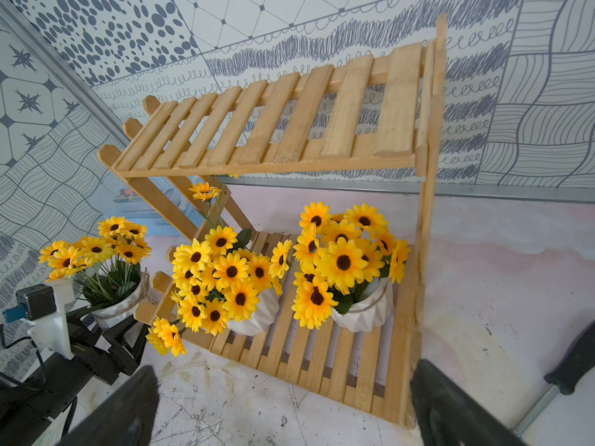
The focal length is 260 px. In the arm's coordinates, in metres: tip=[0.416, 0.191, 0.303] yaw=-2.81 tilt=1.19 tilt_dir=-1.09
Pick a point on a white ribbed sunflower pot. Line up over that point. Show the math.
White ribbed sunflower pot: pixel (257, 323)
Spot straight below the gripper: (366, 438)
Gap right in the picture ≈ -0.118 m
Gap up in the picture ≈ 0.117 m
Picture right, in the arm's axes = (cos(yaw), sin(yaw)) = (cos(-2.81), sin(-2.81)) = (-0.946, -0.326)
Picture up, in the arm's axes = (-sin(yaw), cos(yaw)) = (0.326, -0.946)
Move = gap right × picture right + gap up × picture up = -0.118 × (-0.946, -0.326) + 0.117 × (0.326, -0.946) = (0.150, -0.072) m
New position = tip + move = (0.416, 0.191) + (0.150, -0.072) = (0.566, 0.119) m
Distance to move = √(0.150² + (-0.072)²) = 0.166 m
Lined up already (within 0.02 m)? 0.166 ≥ 0.02, so no
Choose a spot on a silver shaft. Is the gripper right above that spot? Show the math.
Silver shaft: pixel (553, 391)
Spot straight below the gripper: (366, 438)
Gap right in the picture ≈ 0.188 m
Gap up in the picture ≈ 0.031 m
Picture right, in the arm's axes = (cos(yaw), sin(yaw)) = (cos(-2.81), sin(-2.81)) = (-0.946, -0.326)
Picture up, in the arm's axes = (-sin(yaw), cos(yaw)) = (0.326, -0.946)
Move = gap right × picture right + gap up × picture up = 0.188 × (-0.946, -0.326) + 0.031 × (0.326, -0.946) = (-0.168, -0.091) m
New position = tip + move = (0.416, 0.191) + (-0.168, -0.091) = (0.248, 0.100) m
Distance to move = √((-0.168)² + (-0.091)²) = 0.191 m
Lined up (within 0.02 m)? 0.191 ≥ 0.02, so no
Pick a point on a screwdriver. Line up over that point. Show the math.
Screwdriver: pixel (574, 364)
Spot straight below the gripper: (366, 438)
Gap right in the picture ≈ 0.212 m
Gap up in the picture ≈ 0.051 m
Picture right, in the arm's axes = (cos(yaw), sin(yaw)) = (cos(-2.81), sin(-2.81)) = (-0.946, -0.326)
Picture up, in the arm's axes = (-sin(yaw), cos(yaw)) = (0.326, -0.946)
Move = gap right × picture right + gap up × picture up = 0.212 × (-0.946, -0.326) + 0.051 × (0.326, -0.946) = (-0.184, -0.117) m
New position = tip + move = (0.416, 0.191) + (-0.184, -0.117) = (0.232, 0.074) m
Distance to move = √((-0.184)² + (-0.117)²) = 0.218 m
Lined up already (within 0.02 m)? 0.218 ≥ 0.02, so no
